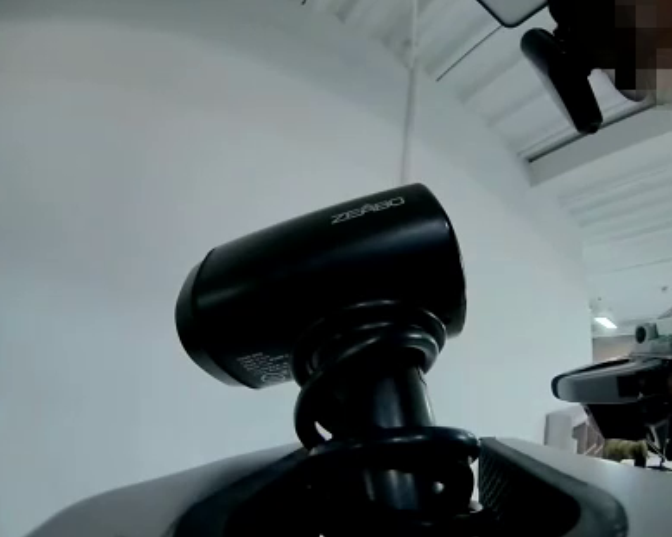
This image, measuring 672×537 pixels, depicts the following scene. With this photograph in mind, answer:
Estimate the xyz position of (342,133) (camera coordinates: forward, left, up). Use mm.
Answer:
(770, -9, 406)

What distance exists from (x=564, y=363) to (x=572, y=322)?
0.321 metres

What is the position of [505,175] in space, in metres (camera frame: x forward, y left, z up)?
(1.134, -0.824, 0.509)

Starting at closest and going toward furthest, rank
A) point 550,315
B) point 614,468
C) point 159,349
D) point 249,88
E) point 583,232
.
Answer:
point 614,468
point 159,349
point 249,88
point 550,315
point 583,232

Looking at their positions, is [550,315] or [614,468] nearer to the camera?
[614,468]

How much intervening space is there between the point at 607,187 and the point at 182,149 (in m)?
2.275

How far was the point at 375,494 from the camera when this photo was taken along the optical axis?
0.067 metres

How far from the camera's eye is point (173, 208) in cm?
55.4

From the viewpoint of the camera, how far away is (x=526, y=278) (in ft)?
3.327

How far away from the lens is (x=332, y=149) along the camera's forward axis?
0.744m

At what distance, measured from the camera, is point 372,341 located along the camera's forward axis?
93 mm

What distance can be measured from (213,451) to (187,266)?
0.389 m

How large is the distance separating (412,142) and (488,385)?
36.66 inches

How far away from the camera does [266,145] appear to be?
0.668 metres

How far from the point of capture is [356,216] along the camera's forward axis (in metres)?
0.112

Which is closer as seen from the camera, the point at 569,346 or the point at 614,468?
the point at 614,468

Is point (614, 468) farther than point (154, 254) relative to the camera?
No

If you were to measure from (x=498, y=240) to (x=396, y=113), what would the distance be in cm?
65.4

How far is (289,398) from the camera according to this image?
1.814 ft

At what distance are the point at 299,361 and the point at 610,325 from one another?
598.6 centimetres

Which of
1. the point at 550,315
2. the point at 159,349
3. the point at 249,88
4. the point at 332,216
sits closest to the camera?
the point at 332,216

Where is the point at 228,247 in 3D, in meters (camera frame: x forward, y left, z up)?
(0.130, 0.053, 0.011)

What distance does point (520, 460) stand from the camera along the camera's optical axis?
5.8 cm
